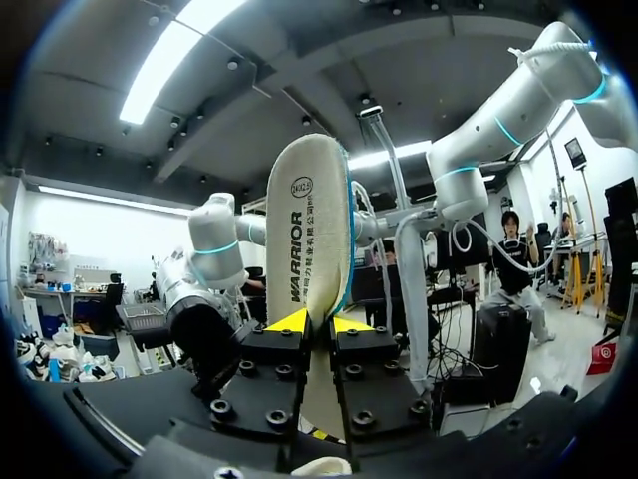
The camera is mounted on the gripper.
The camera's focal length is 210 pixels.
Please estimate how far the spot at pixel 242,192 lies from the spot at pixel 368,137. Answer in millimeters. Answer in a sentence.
The segment joining the spot at pixel 242,192 and the spot at pixel 368,137 has a length of 3476 millimeters.
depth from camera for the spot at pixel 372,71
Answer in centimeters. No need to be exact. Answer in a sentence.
The estimated depth of the spot at pixel 372,71 from the camera is 219 centimeters.
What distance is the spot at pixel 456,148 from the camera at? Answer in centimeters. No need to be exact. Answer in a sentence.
The spot at pixel 456,148 has a depth from the camera of 34 centimeters.
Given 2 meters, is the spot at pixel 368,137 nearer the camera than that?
Nope.
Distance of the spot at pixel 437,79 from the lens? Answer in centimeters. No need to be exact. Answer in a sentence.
Seen from the camera, the spot at pixel 437,79 lies at a depth of 217 centimeters.
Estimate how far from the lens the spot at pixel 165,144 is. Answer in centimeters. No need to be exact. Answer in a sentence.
The spot at pixel 165,144 has a depth from the camera of 284 centimeters.
